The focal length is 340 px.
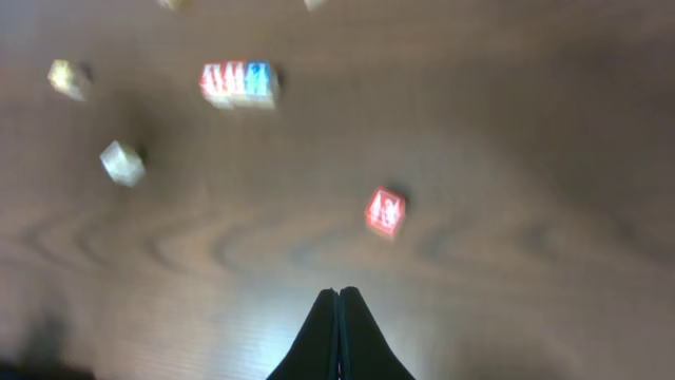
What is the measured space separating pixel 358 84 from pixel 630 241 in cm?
30.2

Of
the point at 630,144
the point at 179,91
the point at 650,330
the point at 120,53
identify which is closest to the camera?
the point at 650,330

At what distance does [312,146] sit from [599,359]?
1.087ft

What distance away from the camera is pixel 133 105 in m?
0.48

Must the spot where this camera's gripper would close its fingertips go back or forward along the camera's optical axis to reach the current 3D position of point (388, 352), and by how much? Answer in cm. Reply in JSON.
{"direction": "back", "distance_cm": 3.1}

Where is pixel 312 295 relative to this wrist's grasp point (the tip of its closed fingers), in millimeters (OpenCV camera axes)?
(-22, 76, 261)

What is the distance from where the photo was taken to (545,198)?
0.32m

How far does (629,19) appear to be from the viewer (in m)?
0.34

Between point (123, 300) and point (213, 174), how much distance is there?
187 mm

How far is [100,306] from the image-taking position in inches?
16.47

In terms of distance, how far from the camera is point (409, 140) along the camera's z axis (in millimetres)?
367

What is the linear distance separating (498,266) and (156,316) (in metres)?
0.38

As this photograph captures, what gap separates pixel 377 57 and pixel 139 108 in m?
0.33

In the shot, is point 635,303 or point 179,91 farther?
point 179,91

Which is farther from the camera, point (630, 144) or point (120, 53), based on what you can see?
point (120, 53)

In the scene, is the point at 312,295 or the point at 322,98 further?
the point at 322,98

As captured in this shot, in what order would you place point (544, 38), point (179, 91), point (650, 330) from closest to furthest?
point (650, 330) → point (544, 38) → point (179, 91)

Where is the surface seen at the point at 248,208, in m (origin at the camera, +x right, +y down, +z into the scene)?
(-0.100, 0.023, 0.398)

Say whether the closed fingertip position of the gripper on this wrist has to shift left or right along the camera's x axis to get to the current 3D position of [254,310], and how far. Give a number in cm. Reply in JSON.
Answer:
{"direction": "left", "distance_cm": 8.6}

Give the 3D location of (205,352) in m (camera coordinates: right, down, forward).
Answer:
(-0.141, 0.179, 0.371)

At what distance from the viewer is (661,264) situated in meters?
0.29

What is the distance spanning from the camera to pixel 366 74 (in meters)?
0.40

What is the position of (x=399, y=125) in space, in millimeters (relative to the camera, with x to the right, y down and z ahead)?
(71, -69, 374)

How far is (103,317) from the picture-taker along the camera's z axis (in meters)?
0.41

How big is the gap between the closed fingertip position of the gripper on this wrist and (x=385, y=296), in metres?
0.26

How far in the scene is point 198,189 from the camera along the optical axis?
0.42 metres

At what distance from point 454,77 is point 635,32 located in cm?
17.3
